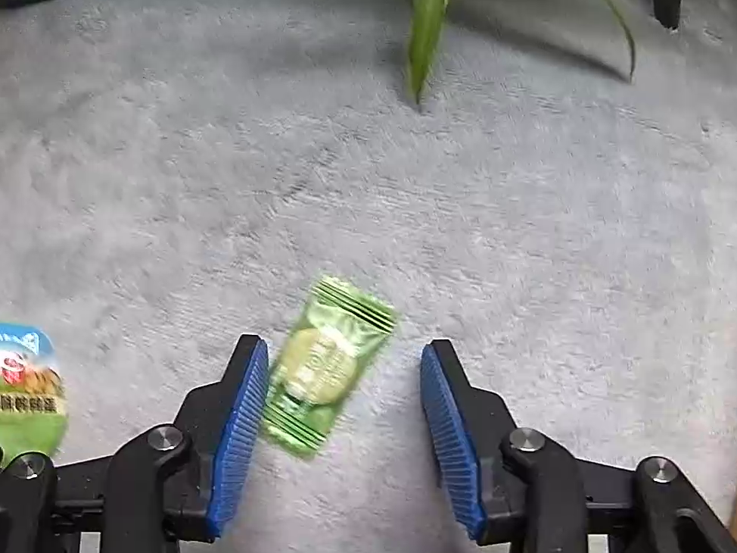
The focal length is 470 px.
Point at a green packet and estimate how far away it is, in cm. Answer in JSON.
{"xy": [343, 329], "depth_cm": 13.0}
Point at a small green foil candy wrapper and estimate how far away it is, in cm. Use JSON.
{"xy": [6, 380], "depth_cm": 11.7}
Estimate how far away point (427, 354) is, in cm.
11.6
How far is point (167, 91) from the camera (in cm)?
16.7
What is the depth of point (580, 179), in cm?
13.8
